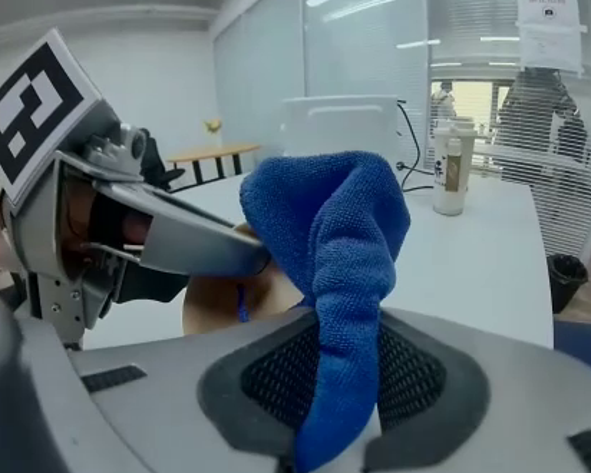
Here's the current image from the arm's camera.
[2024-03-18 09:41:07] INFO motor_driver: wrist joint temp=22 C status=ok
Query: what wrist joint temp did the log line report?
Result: the log line says the wrist joint temp was 22 c.
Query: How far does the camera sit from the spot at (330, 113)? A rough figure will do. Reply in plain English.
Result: Around 47 centimetres.
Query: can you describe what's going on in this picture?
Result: a gripper is holding up a bunched blue cloth over a white table, with a black and white square marker visible off to the left. a pale bottle and the back of a white screen-like panel with black cables are further back on the table. behind that there are blinds, a wooden table and a dark bin.
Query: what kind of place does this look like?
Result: it looks like an indoor office-type room with white tables and window blinds.
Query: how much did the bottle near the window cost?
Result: can't tell from the photo
